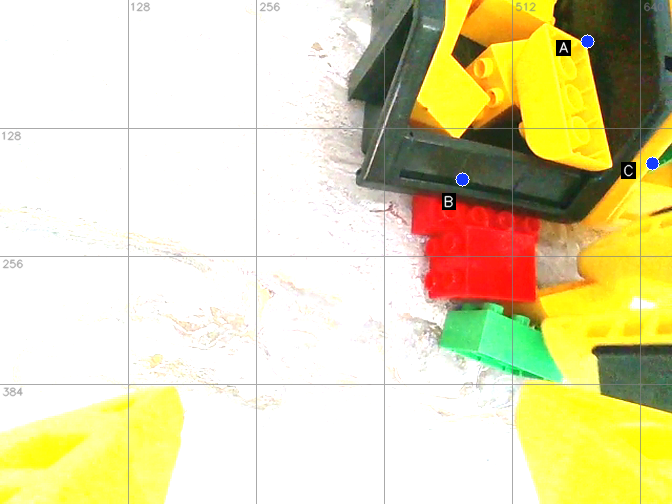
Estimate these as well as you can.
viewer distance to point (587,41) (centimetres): 20.2
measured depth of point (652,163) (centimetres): 18.4
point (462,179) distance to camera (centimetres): 18.1
